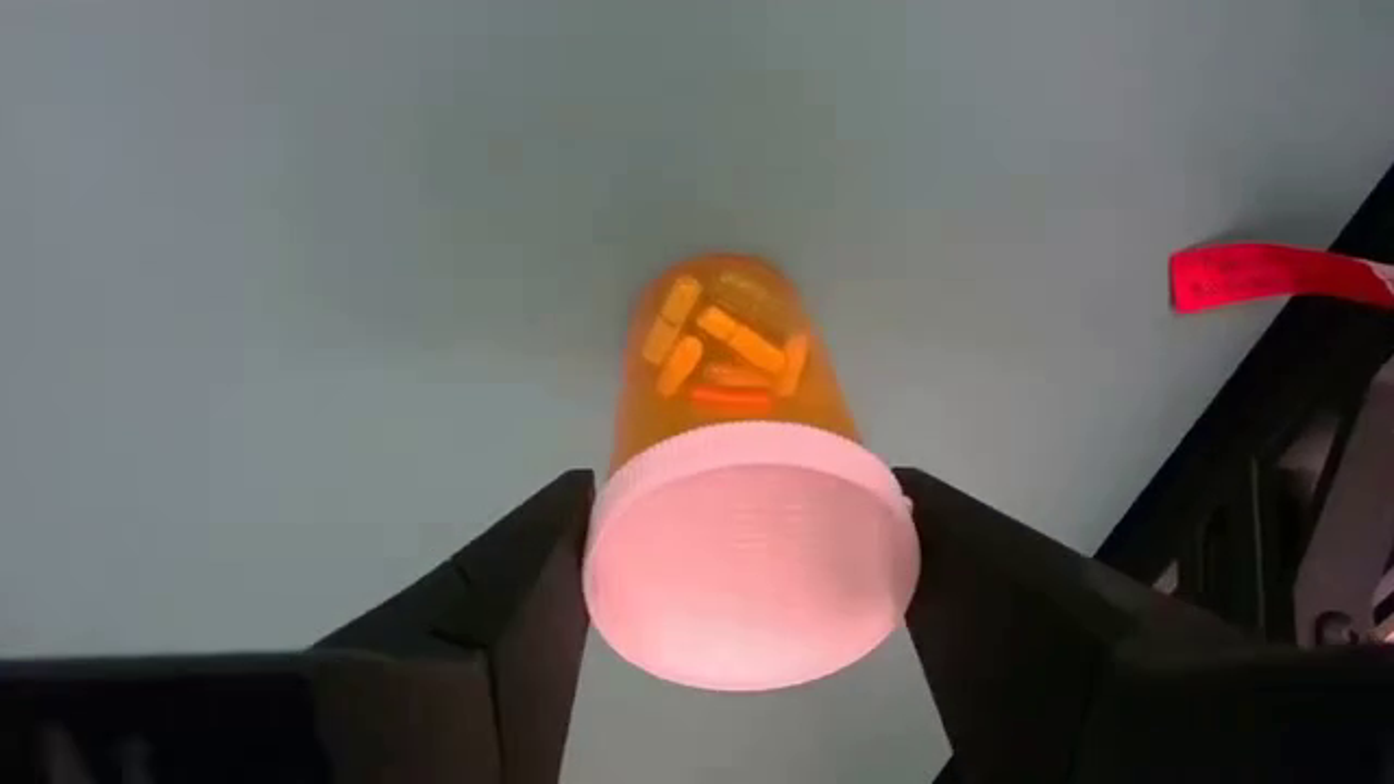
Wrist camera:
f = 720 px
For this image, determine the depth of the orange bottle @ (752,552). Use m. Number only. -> 0.089
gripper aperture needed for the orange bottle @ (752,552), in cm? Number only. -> 4.2
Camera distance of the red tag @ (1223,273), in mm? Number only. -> 133
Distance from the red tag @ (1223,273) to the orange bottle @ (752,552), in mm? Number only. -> 111
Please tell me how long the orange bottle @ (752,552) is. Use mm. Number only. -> 66
